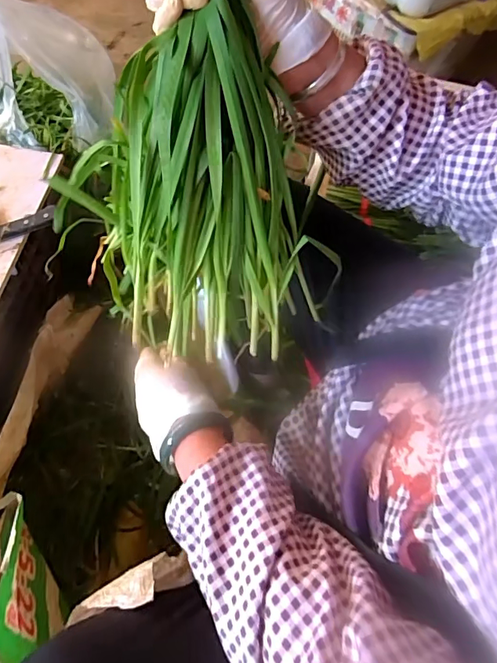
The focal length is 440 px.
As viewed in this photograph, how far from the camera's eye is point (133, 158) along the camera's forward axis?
1.077 ft

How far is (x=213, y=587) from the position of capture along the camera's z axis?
36.3 centimetres

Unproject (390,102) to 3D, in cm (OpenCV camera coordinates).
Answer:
(11.0, -19.1, 35.2)

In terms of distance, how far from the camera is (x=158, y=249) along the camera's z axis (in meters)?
0.36

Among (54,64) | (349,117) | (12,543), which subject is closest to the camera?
(349,117)

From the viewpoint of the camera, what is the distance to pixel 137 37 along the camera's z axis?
144.1cm

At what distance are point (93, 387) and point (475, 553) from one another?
0.72 metres

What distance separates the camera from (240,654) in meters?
0.35

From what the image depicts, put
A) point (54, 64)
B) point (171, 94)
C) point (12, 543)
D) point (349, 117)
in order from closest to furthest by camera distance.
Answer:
point (171, 94)
point (349, 117)
point (12, 543)
point (54, 64)

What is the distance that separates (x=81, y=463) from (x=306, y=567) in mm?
545

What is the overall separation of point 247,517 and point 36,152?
0.67 metres

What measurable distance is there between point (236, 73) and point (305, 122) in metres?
0.08

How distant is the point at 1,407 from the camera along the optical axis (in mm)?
717

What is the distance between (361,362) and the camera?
1.491ft

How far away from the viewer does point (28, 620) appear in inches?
20.82

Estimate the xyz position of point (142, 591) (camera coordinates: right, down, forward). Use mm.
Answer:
(-99, 206, 423)

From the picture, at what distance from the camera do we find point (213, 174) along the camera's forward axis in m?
0.32

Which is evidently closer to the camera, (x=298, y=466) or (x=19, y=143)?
(x=298, y=466)

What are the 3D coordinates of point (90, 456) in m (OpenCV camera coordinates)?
(-0.288, 0.198, 0.799)

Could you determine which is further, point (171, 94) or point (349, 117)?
point (349, 117)

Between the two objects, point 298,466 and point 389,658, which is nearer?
point 389,658

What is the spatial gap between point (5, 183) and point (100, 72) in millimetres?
283

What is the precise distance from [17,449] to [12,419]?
37 millimetres
